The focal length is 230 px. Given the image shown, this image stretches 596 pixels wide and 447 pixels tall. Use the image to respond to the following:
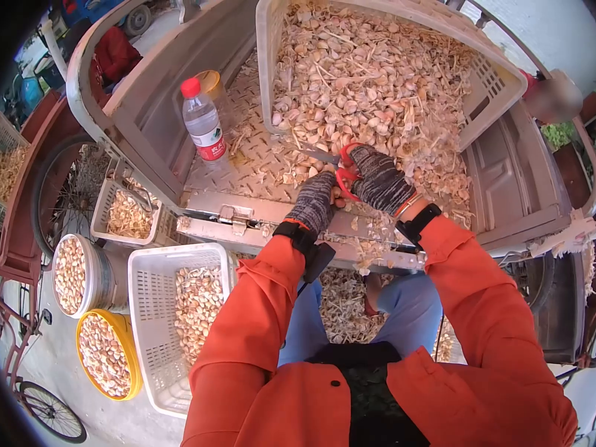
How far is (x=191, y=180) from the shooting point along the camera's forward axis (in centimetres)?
47.9

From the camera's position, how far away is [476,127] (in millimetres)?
414

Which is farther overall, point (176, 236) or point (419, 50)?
point (176, 236)

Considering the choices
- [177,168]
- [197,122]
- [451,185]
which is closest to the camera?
[197,122]

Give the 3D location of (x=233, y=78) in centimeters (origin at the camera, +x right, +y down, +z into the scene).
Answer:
(-20.9, -44.2, 58.1)

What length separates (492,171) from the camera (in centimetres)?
43.5

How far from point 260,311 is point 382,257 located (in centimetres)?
31.2

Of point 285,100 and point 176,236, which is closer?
point 285,100

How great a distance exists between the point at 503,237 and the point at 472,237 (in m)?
0.283

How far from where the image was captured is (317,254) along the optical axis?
0.359 meters

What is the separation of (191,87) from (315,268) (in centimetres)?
35.5

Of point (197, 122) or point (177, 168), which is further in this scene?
point (177, 168)

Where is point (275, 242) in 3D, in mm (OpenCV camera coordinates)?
(-32, 27, 324)

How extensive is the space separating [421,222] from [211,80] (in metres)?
0.461

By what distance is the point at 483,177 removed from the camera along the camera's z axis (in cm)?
47.6

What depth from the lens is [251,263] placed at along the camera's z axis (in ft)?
0.981

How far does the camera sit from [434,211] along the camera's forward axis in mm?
298

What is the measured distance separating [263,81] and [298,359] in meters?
0.545

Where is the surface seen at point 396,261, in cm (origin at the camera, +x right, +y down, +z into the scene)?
(21.6, 8.4, 46.5)

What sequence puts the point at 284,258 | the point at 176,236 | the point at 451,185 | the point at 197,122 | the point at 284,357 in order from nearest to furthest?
the point at 284,258 < the point at 197,122 < the point at 284,357 < the point at 451,185 < the point at 176,236

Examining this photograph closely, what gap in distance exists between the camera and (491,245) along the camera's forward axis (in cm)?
41.8

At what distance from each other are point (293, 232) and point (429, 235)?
0.657 ft

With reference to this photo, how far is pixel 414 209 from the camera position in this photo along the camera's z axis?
1.023 ft
